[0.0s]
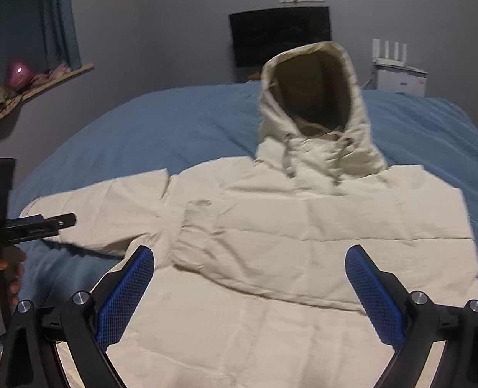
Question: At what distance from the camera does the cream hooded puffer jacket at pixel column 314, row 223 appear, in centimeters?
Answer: 32.1

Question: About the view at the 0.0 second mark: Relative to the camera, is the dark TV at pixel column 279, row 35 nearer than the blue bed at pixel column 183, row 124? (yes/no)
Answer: no

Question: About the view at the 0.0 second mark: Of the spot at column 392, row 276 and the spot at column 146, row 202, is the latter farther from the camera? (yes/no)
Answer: yes

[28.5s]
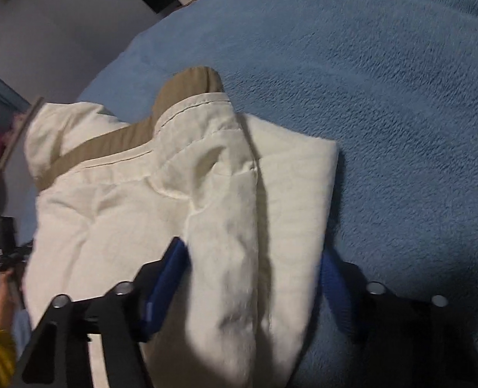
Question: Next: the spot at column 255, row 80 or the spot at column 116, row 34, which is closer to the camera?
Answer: spot at column 255, row 80

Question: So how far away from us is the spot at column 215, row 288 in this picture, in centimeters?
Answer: 9.2

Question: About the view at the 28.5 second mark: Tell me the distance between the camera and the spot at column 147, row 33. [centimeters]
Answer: 59.1

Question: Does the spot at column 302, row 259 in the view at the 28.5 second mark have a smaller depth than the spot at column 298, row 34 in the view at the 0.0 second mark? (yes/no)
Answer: yes

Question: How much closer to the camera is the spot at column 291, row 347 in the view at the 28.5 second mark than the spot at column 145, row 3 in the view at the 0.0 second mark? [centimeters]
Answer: 145.0

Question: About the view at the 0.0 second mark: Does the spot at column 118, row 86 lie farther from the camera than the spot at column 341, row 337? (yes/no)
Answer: yes

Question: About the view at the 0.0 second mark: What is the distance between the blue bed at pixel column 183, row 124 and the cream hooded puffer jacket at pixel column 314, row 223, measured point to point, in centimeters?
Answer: 53.7

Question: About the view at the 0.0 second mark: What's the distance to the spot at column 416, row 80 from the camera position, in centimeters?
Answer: 107.9

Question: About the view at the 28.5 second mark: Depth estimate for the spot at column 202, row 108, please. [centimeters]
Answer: 11.5

